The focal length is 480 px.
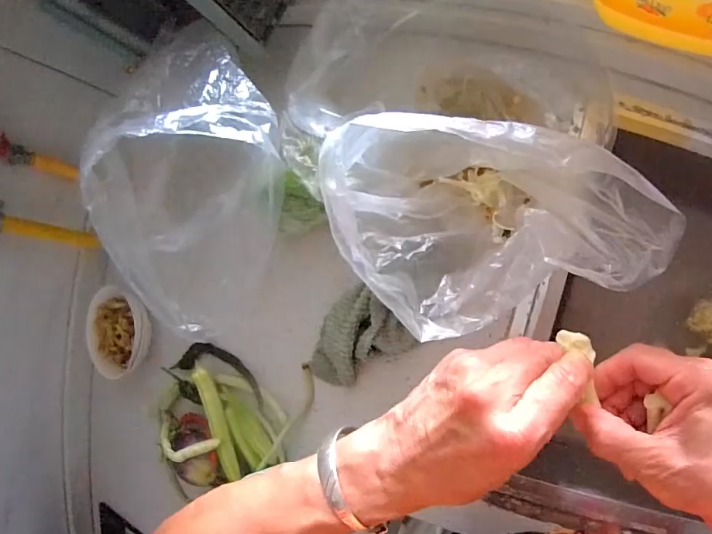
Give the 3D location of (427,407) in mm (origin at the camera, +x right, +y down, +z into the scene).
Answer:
(32, 64, 212)

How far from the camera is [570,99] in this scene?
1.420ft

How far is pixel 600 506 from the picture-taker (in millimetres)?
374

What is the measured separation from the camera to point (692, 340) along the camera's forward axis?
0.48 meters

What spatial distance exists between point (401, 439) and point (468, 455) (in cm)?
3.8

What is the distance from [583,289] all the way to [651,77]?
29.0 centimetres

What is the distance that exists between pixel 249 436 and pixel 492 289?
368 millimetres

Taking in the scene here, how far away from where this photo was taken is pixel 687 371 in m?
0.19

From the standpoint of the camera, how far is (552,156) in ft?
0.80

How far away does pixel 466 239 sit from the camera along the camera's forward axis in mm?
345

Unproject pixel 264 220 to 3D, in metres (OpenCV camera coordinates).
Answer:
(-0.094, -0.047, 0.482)

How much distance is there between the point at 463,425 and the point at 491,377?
24 millimetres

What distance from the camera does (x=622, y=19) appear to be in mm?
304

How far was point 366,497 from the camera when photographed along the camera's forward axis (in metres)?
0.22

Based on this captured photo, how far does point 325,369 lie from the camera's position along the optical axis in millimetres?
506

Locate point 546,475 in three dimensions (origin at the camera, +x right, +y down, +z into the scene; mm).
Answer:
(177, 201, 403)
